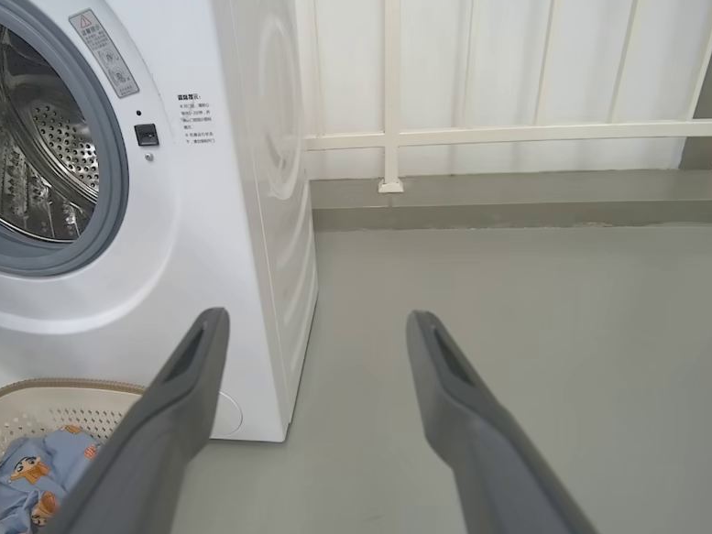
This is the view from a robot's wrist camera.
Prompt: How far apart are the white railing at (542, 135) and the spot at (391, 145) in real space, point to point? [centimetres] Just the number.
Response: 38.4

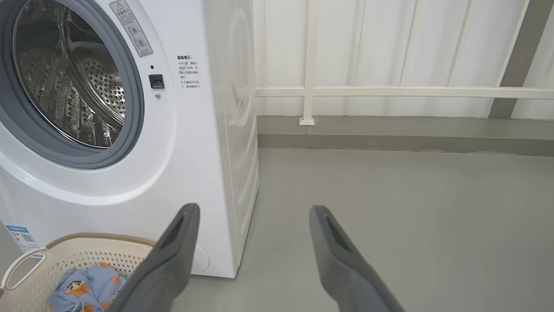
Prompt: How far apart are the spot at (424, 44) and the white railing at (421, 92) in real space, point to point? [centimetres] Just the number.
Response: 18.3

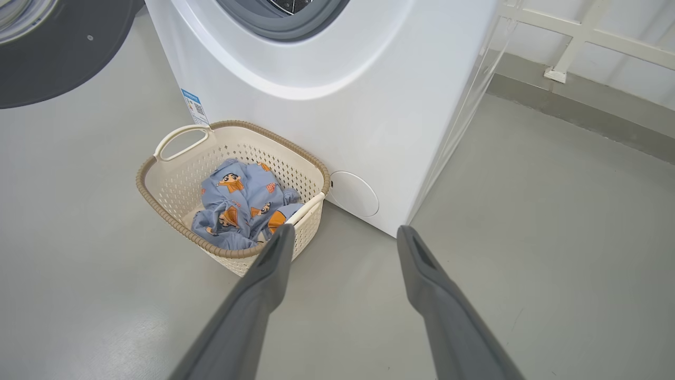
Prompt: How far apart are the washing machine at (343, 106) and the spot at (406, 138) in real space, point to point? [centimetres] Just the number.
Response: 9.5

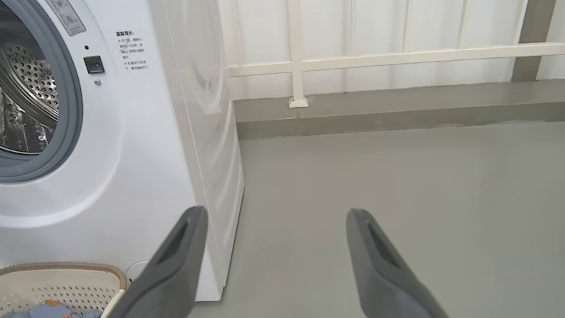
Prompt: How far apart are the spot at (251, 102) and the white railing at (417, 53) in real space, point to point? [centimetres] Just the number.
Response: 60.4

